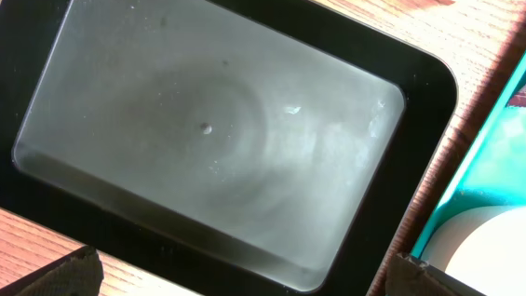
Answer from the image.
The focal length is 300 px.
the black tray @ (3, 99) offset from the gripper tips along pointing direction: 13 cm
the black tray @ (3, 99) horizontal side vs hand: left
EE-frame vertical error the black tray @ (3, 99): up 2 cm
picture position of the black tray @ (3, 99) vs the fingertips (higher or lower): higher
